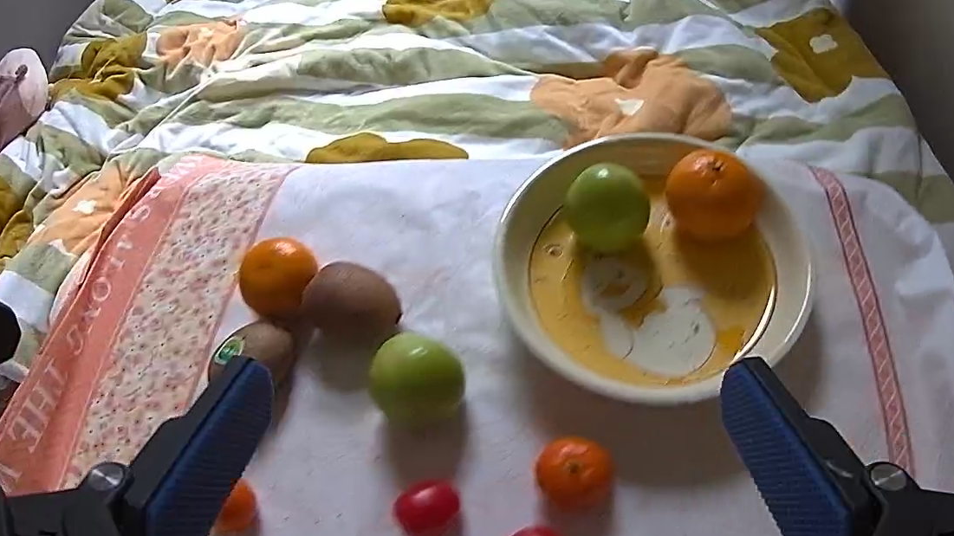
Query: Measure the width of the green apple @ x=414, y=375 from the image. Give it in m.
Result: 0.050m
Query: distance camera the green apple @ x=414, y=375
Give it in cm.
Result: 25.9cm
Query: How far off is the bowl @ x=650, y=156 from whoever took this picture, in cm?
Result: 36.4cm
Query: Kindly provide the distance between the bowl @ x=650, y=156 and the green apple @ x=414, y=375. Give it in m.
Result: 0.221m
